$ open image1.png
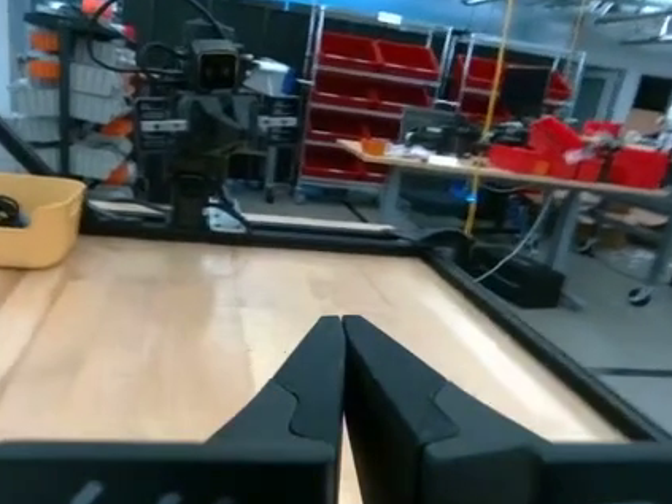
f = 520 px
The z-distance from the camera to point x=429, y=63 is 14 ft.
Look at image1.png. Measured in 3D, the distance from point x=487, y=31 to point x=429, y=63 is 4 ft.
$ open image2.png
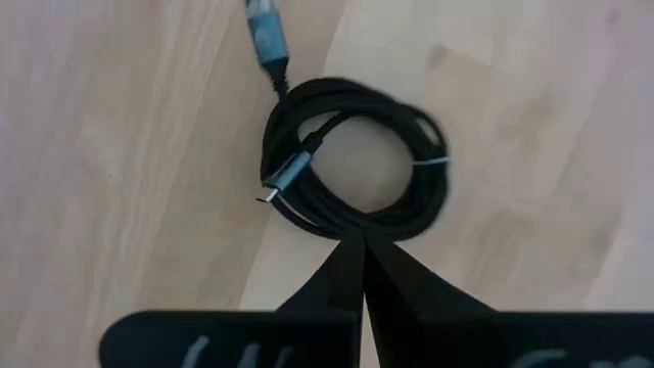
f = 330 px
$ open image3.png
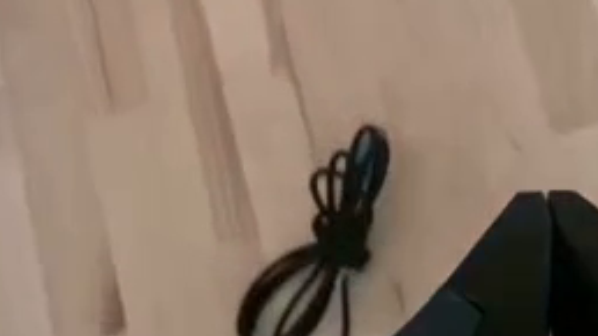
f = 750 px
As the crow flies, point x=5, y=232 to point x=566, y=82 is 1 ft.
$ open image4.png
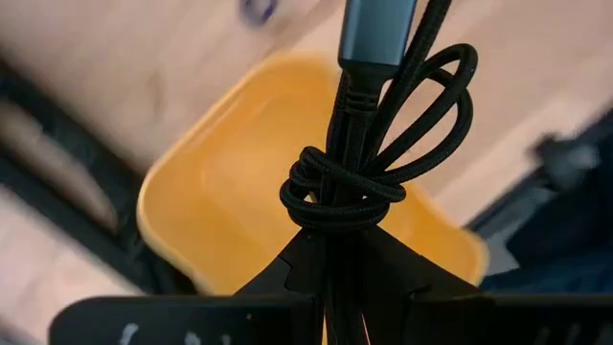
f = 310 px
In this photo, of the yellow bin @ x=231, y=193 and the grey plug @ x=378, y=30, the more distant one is the yellow bin.
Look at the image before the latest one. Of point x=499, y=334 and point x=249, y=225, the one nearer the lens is point x=499, y=334.
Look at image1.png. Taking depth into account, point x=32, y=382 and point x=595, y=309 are 10 ft apart.
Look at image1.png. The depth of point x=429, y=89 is 14 ft.
